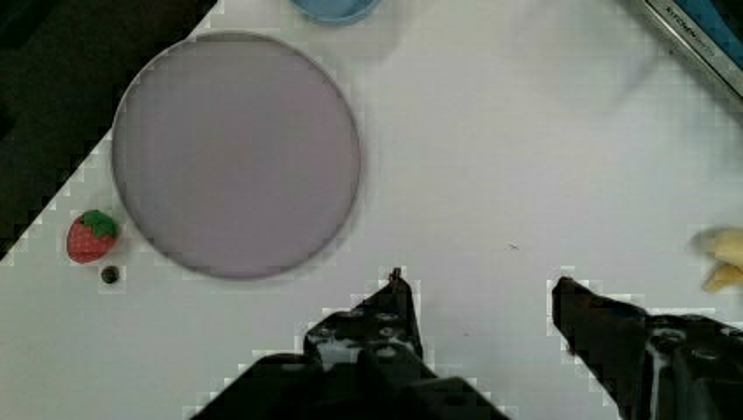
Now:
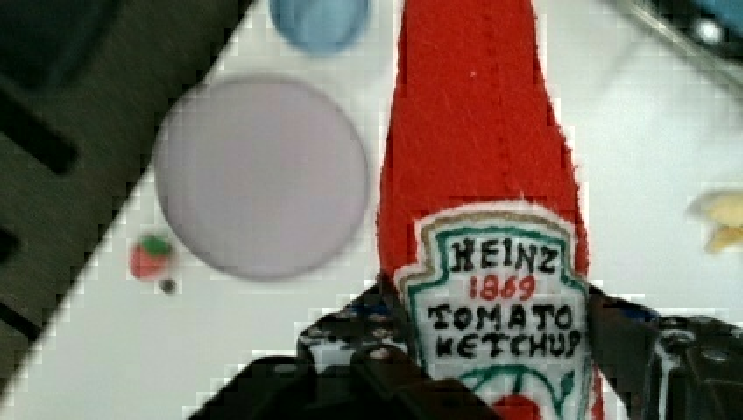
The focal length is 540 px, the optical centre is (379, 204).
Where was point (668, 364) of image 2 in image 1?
on the gripper
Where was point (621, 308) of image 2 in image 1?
on the gripper
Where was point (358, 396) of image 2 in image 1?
on the gripper
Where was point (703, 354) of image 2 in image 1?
on the gripper
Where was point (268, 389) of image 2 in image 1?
on the gripper
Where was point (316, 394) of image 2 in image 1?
on the gripper
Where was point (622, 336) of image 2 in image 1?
on the gripper
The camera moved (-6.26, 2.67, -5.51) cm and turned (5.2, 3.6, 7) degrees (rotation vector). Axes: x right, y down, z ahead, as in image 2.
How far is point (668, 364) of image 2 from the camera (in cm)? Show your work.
In image 1: it moves with the camera, so can't triangulate
Estimated depth ≈ 11.5 cm
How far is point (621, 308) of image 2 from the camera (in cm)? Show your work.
In image 1: it moves with the camera, so can't triangulate
Estimated depth ≈ 14.0 cm
